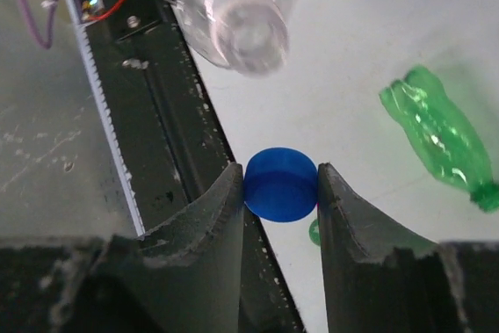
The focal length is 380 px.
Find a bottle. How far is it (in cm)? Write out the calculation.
Position in the image: (439, 130)
Edges: (402, 79), (493, 211)
Size in pixels = √((493 − 402)² + (211 − 79)²) = 160 px
Physical size ≈ 15.5 cm
Depth = focal length × physical size ÷ size in pixels = 380 × 15.5 ÷ 160 = 36.8 cm
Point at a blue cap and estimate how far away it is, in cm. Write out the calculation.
Position in the image: (281, 181)
Edges: (280, 148), (280, 221)
Size in pixels = 221 − 148 = 73 px
Physical size ≈ 2.8 cm
Depth = focal length × physical size ÷ size in pixels = 380 × 2.8 ÷ 73 = 14.6 cm
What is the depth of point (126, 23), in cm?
49.3
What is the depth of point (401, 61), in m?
0.43
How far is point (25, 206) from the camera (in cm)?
45.3
